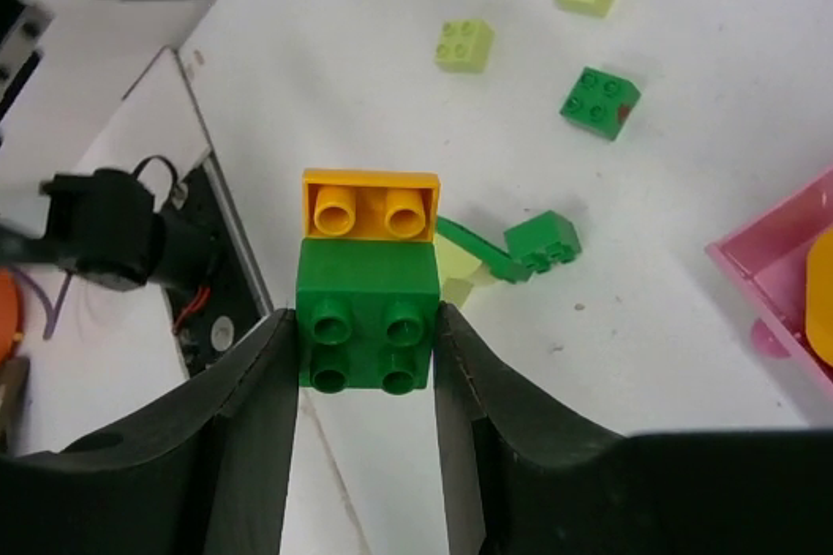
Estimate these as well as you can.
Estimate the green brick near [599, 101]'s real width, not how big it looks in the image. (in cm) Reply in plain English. A gripper closing on the green brick near [599, 101] needs an opening of about 3.5 cm.
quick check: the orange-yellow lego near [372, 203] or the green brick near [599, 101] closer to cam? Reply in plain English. Comparing how far the orange-yellow lego near [372, 203] and the green brick near [599, 101] are from the camera, the nearer is the orange-yellow lego.
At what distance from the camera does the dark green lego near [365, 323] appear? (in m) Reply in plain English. In this image, the depth of the dark green lego near [365, 323] is roughly 0.140 m.
